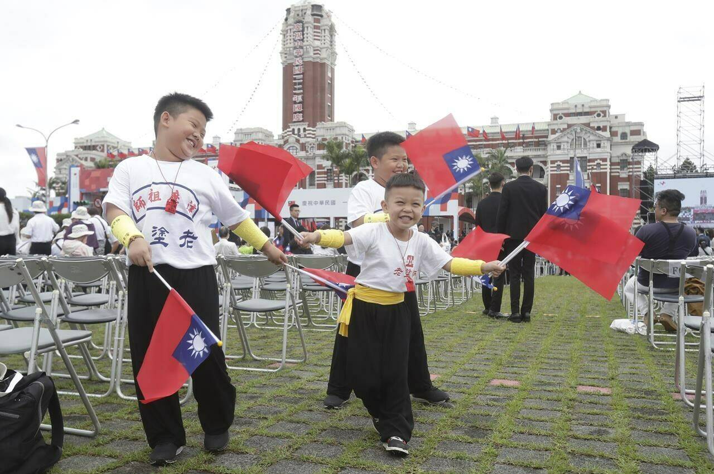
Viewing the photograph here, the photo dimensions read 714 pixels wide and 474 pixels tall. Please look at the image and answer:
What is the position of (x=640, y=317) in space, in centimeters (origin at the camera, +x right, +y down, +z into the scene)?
(397, 113, 750)

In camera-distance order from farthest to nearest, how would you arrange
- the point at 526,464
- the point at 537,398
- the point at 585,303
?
the point at 585,303, the point at 537,398, the point at 526,464

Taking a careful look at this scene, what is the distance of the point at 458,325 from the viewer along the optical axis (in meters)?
7.38

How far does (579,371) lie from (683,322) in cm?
109

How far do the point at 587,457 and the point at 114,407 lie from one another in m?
3.04

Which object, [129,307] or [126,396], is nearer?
[129,307]

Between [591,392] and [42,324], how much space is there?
5.38 metres

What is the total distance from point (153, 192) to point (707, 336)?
3.05 m

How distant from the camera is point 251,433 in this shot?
3158mm

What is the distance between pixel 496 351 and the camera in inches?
218

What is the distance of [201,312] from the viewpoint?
2.83 m

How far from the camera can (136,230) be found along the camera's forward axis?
2576 mm

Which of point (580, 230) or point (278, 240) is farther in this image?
point (278, 240)

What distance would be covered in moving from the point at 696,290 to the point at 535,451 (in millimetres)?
4753

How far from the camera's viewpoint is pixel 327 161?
69.4 m

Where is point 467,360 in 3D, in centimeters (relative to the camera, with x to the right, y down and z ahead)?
(106, 119, 514)

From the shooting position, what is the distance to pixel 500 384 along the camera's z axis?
4254 millimetres

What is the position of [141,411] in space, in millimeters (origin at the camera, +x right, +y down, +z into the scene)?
(-1113, 904, 2766)

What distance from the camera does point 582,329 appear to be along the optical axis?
7027mm

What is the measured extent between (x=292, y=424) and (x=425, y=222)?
46.4 meters

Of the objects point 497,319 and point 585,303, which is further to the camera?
point 585,303

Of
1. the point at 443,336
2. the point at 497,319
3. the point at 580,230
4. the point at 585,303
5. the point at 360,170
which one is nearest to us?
the point at 580,230

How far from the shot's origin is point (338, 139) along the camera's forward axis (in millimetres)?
68312
